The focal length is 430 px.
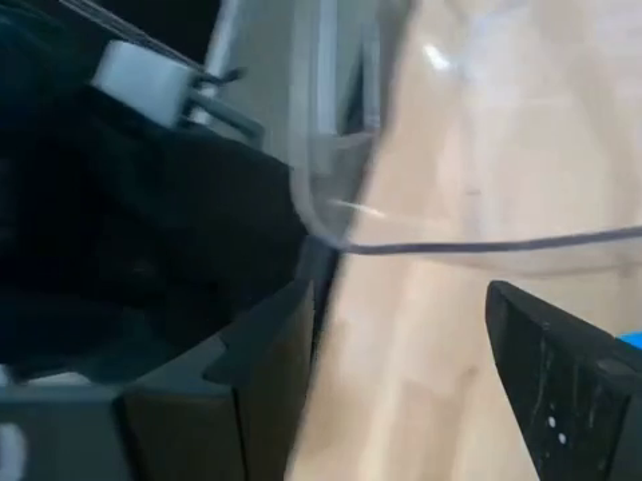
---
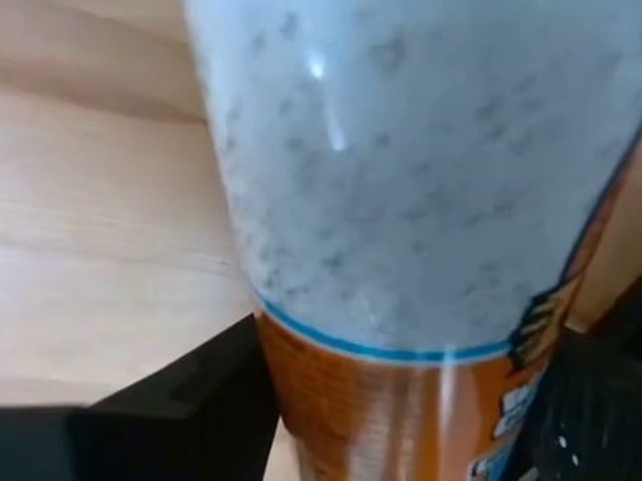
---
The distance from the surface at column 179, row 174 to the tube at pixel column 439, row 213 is 5.7 cm.
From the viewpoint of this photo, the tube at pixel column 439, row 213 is 4.9 cm away.
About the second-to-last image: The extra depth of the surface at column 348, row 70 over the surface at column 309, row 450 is 4.2 cm.
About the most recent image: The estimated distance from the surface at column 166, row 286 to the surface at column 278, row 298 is 5.1 cm.
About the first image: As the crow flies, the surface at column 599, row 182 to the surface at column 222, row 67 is 221.5 cm.
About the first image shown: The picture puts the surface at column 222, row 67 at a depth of 214.6 cm.
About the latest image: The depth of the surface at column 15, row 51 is 7.3 cm.
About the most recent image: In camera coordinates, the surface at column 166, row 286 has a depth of 10.5 cm.
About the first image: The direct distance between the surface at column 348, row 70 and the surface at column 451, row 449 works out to 23.4 cm.
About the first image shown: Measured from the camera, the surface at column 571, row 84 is 18.7 cm away.
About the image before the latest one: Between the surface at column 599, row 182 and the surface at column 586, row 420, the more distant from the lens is the surface at column 599, row 182.
